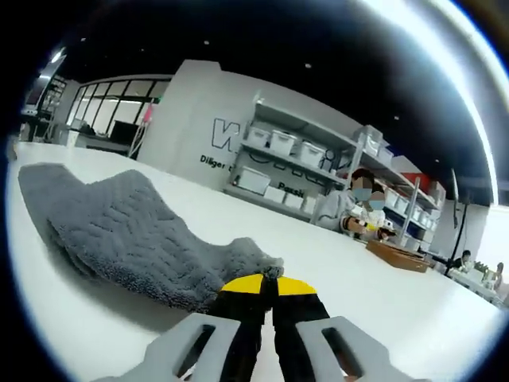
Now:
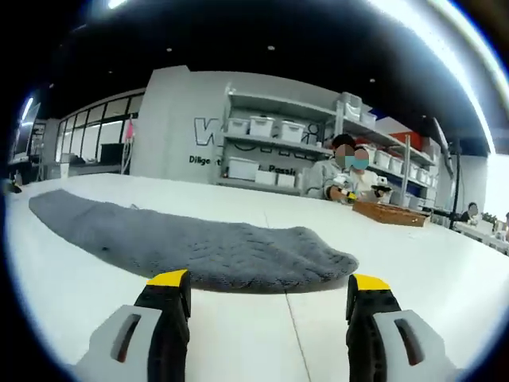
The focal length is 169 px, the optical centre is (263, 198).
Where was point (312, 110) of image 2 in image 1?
[334, 136]
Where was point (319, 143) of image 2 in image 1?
[333, 171]
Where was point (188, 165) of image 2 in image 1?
[198, 165]
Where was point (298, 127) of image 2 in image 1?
[318, 151]
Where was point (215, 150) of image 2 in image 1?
[230, 156]
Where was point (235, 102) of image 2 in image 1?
[260, 112]
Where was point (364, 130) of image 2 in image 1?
[379, 165]
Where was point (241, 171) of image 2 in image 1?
[251, 183]
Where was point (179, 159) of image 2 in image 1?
[190, 156]
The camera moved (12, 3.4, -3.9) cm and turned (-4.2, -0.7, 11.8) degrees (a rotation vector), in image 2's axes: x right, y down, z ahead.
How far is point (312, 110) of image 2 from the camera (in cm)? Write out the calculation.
Same point in image 1: (334, 136)
Lens distortion: too large to triangulate
Depth by eye ≈ 198.2 cm
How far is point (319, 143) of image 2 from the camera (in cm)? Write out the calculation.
Same point in image 1: (333, 171)
Lens distortion: too large to triangulate
Depth by eye ≈ 222.2 cm
